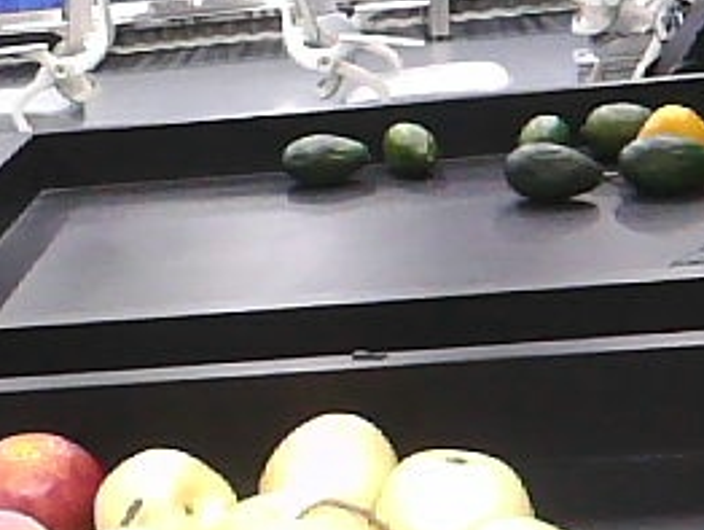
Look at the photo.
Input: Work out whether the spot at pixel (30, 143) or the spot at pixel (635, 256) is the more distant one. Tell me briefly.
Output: I think the spot at pixel (30, 143).
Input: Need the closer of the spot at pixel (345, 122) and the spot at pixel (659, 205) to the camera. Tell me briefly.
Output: Going with the spot at pixel (659, 205).
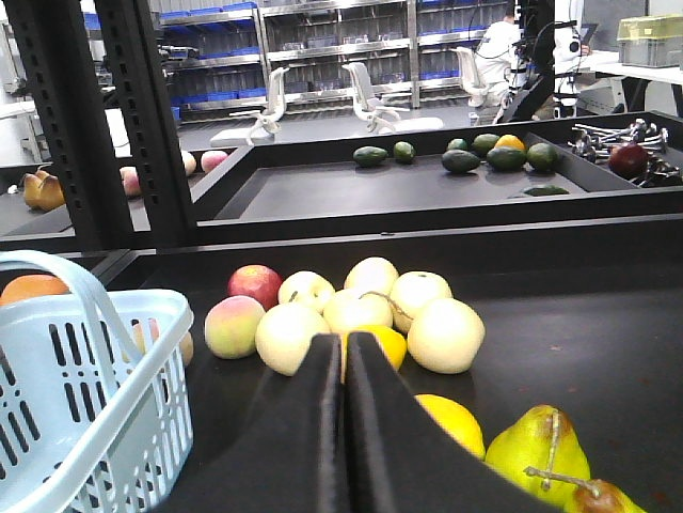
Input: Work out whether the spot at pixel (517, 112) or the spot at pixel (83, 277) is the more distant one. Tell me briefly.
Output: I think the spot at pixel (517, 112).
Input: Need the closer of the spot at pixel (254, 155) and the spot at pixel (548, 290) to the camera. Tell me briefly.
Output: Going with the spot at pixel (548, 290).
